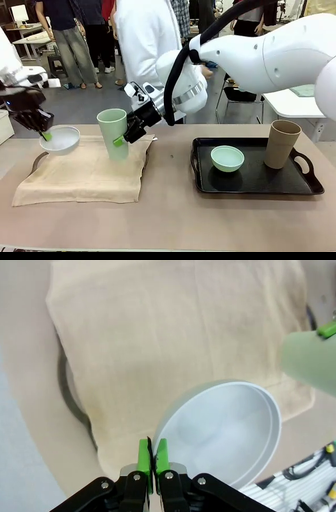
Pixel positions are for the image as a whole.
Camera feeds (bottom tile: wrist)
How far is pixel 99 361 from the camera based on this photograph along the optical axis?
28.3cm

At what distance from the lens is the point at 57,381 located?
0.284 metres

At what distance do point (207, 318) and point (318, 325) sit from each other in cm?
24.7

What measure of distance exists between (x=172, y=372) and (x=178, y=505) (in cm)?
23.1

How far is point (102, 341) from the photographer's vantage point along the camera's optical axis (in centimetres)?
27.8

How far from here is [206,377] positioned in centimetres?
31.0

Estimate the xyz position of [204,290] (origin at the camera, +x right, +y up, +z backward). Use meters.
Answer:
(0.054, 0.141, -0.282)

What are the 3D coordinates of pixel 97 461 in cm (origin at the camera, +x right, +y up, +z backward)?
(-12.1, -12.8, -32.3)

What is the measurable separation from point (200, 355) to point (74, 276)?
223mm

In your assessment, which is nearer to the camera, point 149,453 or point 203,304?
point 149,453

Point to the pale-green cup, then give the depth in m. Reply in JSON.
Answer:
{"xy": [319, 364], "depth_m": 0.167}

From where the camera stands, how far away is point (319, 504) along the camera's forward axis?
0.688 m

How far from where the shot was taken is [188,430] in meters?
0.169

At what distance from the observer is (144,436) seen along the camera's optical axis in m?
0.309

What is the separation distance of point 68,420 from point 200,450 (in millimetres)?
223

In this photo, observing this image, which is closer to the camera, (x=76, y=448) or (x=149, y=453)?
(x=149, y=453)

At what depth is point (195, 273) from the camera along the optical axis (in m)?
0.273
